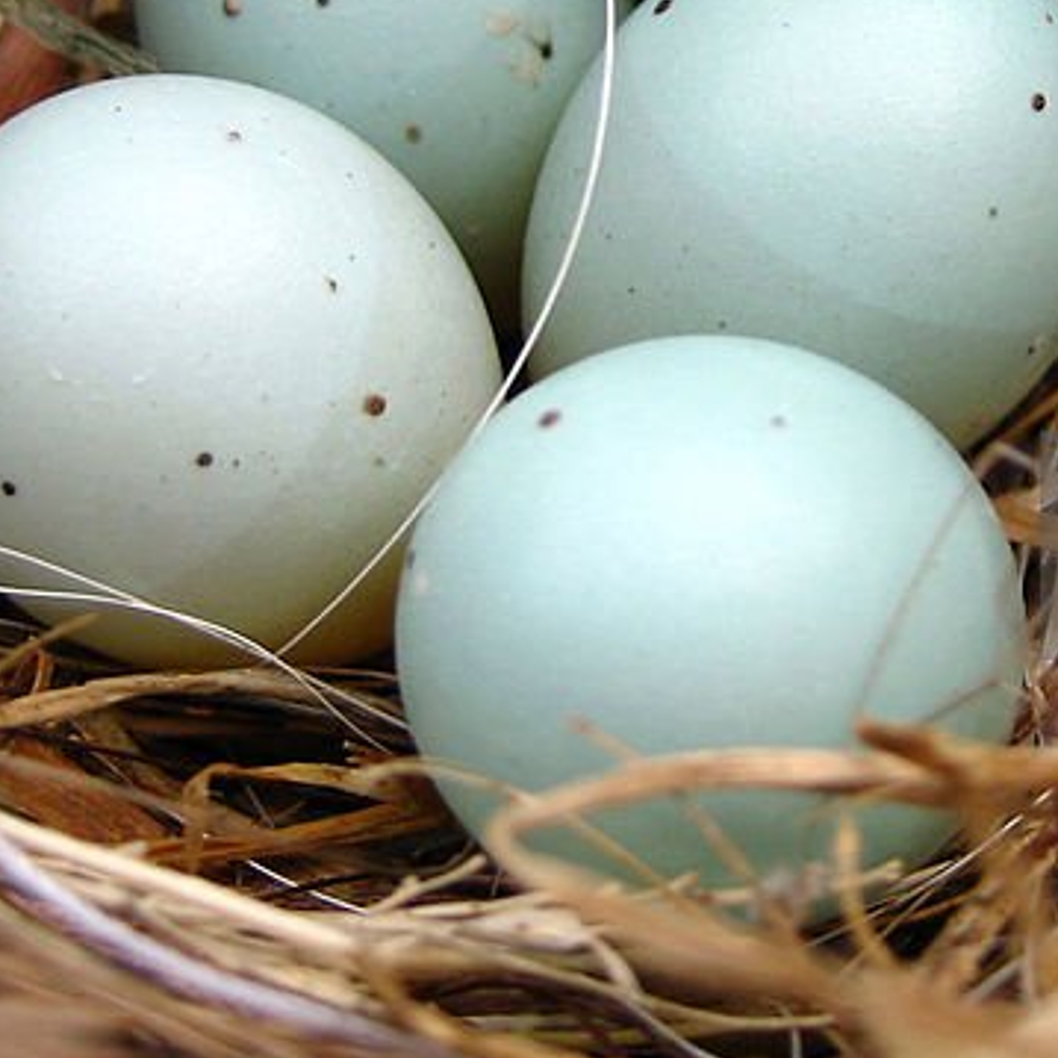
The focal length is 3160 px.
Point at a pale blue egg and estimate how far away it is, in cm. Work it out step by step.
Location: (708, 611)
Endpoints: (399, 623), (1015, 590)
Span in pixels = √((1015 - 399)² + (623 - 590)²) = 617 px
Physical span ≈ 1.7 cm
Distance from the camera = focal length × physical span / span in pixels = 3160 × 1.7 / 617 = 8.7 cm
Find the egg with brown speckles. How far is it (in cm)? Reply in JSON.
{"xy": [841, 163], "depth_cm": 9.7}
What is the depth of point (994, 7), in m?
0.10
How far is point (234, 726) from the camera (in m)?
0.10
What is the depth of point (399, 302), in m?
0.10
